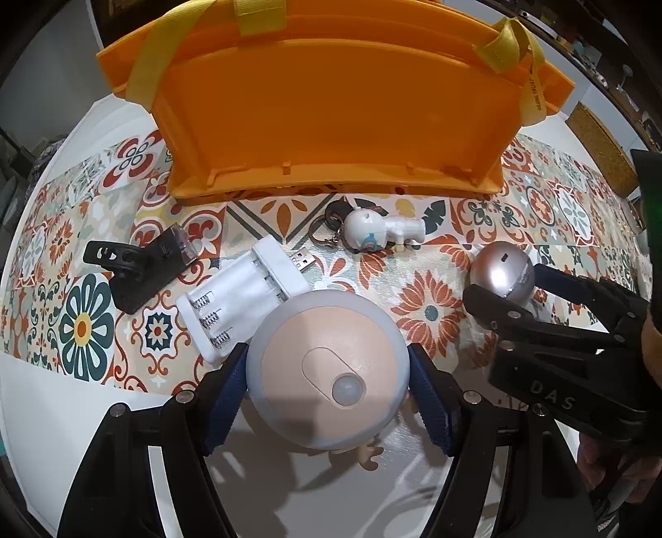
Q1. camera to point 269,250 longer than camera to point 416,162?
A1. no

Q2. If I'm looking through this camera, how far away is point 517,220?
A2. approx. 7.5 inches

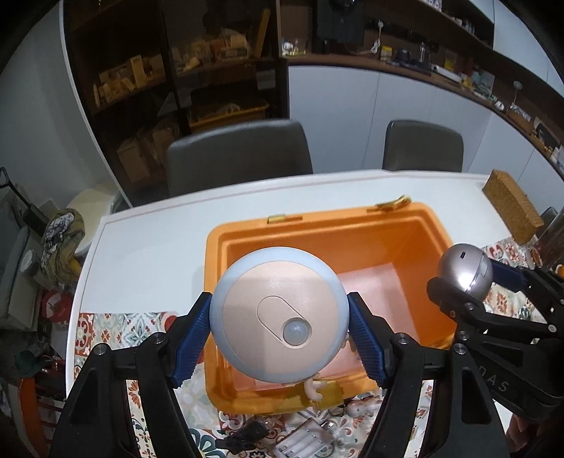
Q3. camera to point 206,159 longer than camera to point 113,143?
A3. no

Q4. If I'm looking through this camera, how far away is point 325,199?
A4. approx. 18.4 inches

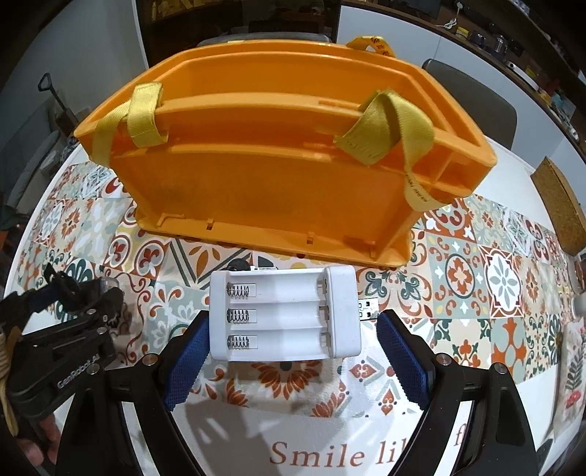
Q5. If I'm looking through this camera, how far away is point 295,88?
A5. approx. 8.4 inches

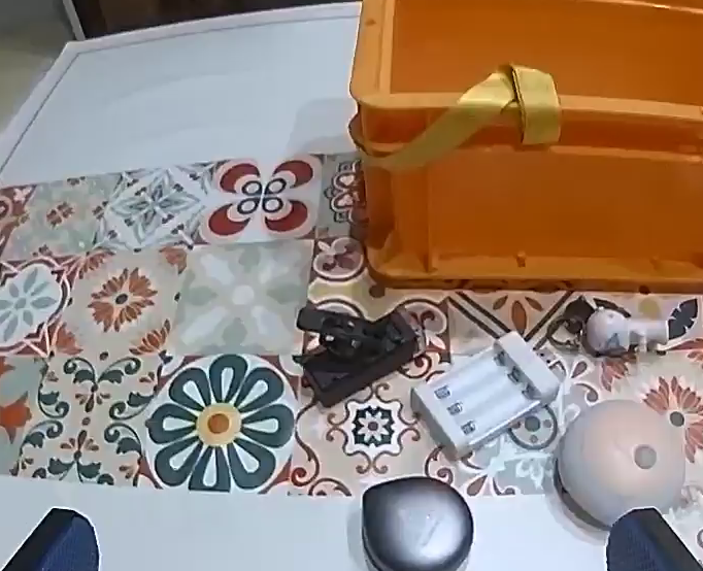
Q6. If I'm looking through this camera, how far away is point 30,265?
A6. approx. 18.7 inches

